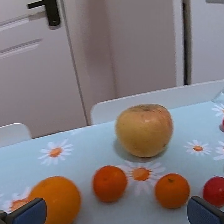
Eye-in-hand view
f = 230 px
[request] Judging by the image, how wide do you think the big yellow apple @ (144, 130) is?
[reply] The real width of the big yellow apple @ (144, 130) is roughly 0.071 metres.
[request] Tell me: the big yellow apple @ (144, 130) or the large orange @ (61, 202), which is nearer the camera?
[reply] Comparing how far the big yellow apple @ (144, 130) and the large orange @ (61, 202) are from the camera, the nearer is the large orange.
